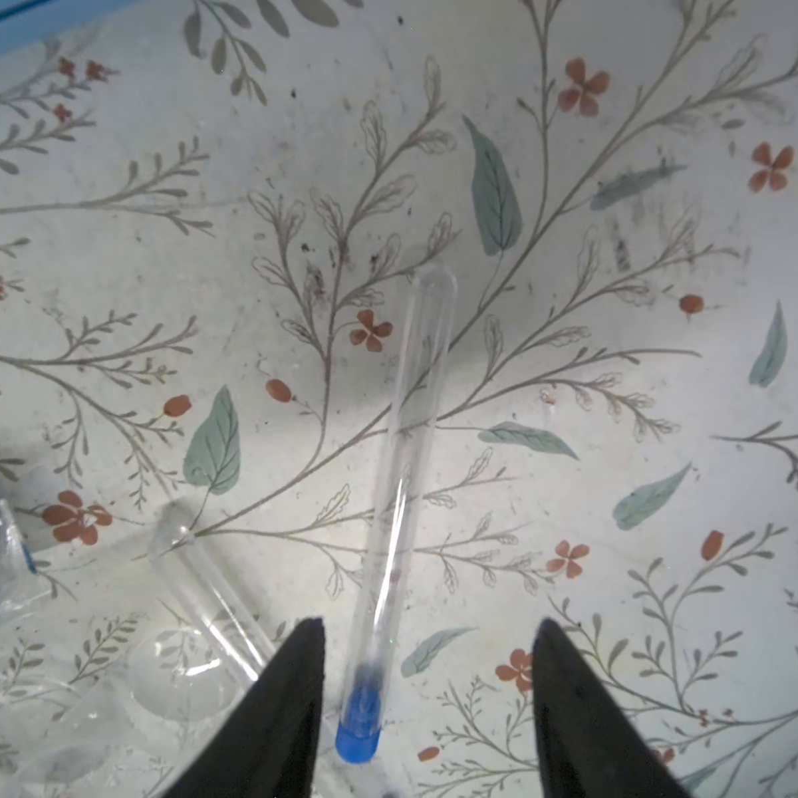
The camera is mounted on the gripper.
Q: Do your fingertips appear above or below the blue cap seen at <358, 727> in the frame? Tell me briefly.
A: The fingertips appear above the blue cap seen at <358, 727> in the frame.
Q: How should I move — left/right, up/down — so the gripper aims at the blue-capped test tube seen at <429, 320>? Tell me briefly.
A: 0.1 inches to the right and 1.7 inches up.
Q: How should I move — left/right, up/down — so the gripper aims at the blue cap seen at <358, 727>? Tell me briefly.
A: 0.9 inches to the left and 3.2 inches down.
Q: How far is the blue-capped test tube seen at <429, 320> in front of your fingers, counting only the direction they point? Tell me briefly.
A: Estimated 2.7 inches.
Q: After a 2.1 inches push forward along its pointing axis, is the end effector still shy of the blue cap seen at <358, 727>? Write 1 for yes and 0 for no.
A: 0
